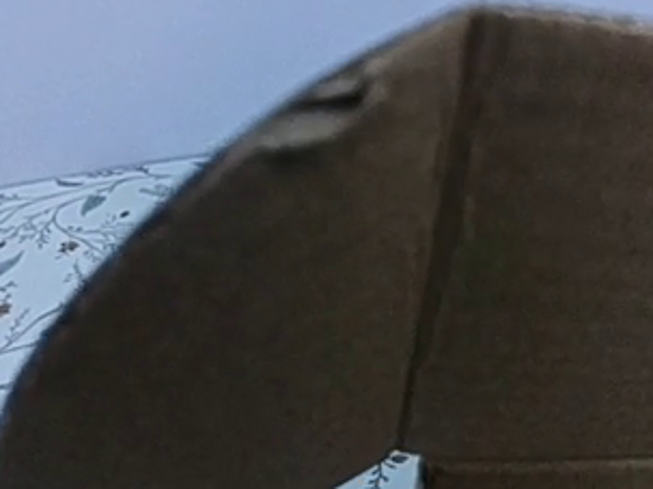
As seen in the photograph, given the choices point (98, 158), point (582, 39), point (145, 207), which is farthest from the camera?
point (98, 158)

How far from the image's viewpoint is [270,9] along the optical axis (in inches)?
21.58

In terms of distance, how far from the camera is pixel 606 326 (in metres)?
0.058

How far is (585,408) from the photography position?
0.069m

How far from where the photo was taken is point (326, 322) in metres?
0.051

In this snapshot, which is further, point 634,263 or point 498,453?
point 498,453

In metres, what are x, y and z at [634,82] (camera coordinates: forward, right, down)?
(0.039, 0.018, -0.010)

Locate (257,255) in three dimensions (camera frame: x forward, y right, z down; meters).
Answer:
(0.045, -0.004, 0.001)

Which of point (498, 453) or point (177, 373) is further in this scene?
point (498, 453)

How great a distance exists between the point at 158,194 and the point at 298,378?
47.3 cm

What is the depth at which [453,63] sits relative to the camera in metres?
0.039

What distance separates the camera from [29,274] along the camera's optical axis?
41.3 cm

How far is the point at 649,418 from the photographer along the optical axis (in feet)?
0.236

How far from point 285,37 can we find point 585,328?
1.756 ft

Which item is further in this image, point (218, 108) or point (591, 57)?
point (218, 108)

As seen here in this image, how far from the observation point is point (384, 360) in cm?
5.8

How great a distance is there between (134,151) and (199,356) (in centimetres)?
53.1

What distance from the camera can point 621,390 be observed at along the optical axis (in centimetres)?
6.7

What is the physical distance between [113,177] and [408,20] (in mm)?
272

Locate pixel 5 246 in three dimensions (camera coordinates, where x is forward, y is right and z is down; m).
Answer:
(0.443, -0.207, 0.001)

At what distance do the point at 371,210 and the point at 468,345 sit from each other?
0.066 feet

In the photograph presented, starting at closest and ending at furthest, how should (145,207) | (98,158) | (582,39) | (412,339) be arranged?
(582,39)
(412,339)
(145,207)
(98,158)
